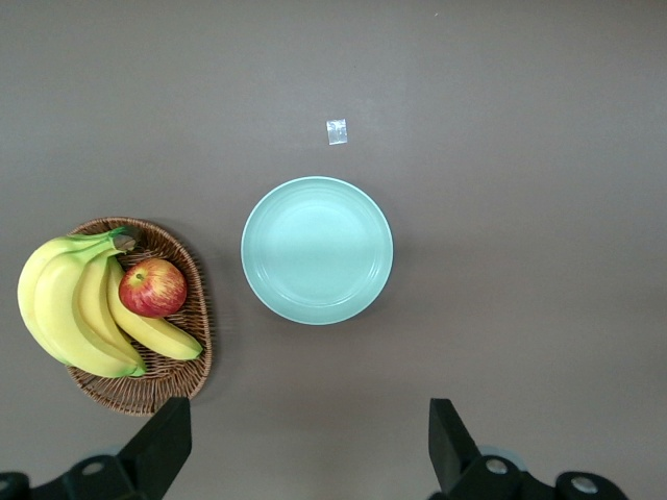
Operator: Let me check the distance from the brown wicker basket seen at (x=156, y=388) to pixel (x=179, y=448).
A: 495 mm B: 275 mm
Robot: A
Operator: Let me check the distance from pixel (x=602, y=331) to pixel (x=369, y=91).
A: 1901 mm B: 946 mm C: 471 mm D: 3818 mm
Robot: C
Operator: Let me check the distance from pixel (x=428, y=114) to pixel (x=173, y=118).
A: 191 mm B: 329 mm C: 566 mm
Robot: B
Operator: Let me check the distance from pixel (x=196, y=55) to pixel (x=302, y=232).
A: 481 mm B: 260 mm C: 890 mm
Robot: B
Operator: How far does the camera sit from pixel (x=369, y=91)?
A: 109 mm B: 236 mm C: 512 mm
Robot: C
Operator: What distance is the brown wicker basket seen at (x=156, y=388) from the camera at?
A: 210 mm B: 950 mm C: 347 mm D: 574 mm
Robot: D
